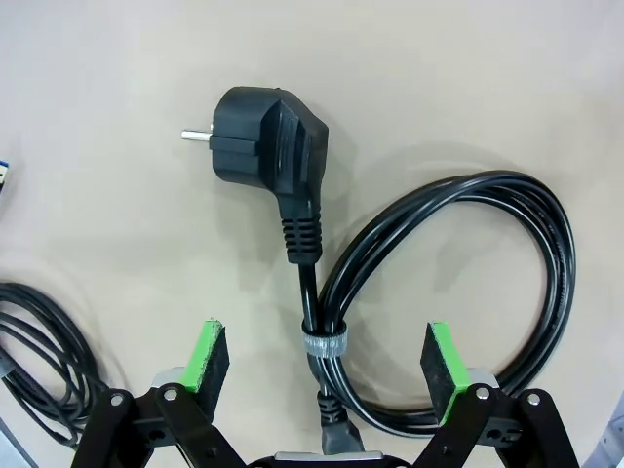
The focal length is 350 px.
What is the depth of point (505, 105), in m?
0.135
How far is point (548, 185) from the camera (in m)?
0.145
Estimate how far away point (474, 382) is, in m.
0.094
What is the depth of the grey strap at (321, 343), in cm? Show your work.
Real size ≈ 1.9 cm
Edge pixels: (304, 344), (346, 343)
Apparent size = √((346 - 304)² + (344 - 343)²) = 42 px
Distance from the camera = focal length × real size / apparent size = 350 × 1.9 / 42 = 15.8 cm
